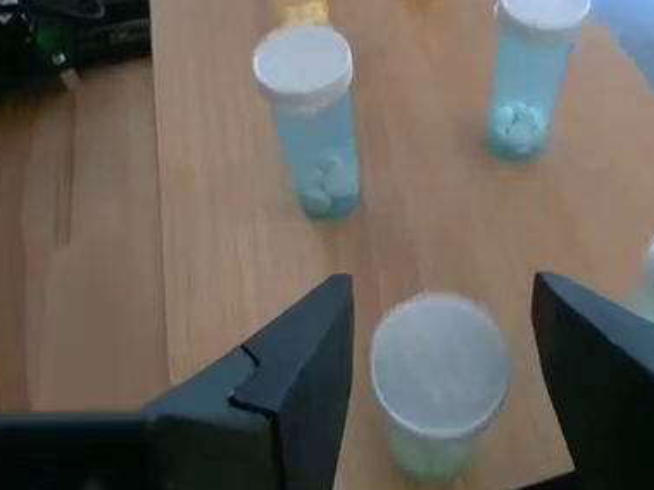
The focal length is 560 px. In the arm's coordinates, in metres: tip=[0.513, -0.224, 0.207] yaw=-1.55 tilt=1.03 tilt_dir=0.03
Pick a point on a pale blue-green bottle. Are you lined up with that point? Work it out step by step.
Pale blue-green bottle: at (439, 380)
Spot straight below the gripper: (453, 292)
Offset right in the image ~ -0.003 m
Offset up in the image ~ -0.018 m
Image right, in the arm's axes = (cos(yaw), sin(yaw)) = (cos(-1.55), sin(-1.55)) = (0.021, -1.000)
Image up, in the arm's axes = (-sin(yaw), cos(yaw)) = (1.000, 0.021)
Move = offset right * image right + offset up * image up = -0.003 * (0.021, -1.000) + (-0.018) * (1.000, 0.021) = (-0.018, 0.003) m
Goal = tip + move = (0.513, -0.224) + (-0.018, 0.003) = (0.495, -0.221) m
Distance to move = sqrt((-0.018)**2 + 0.003**2) = 0.018 m
Lined up (within 0.02 m)? 0.018 < 0.02, so yes
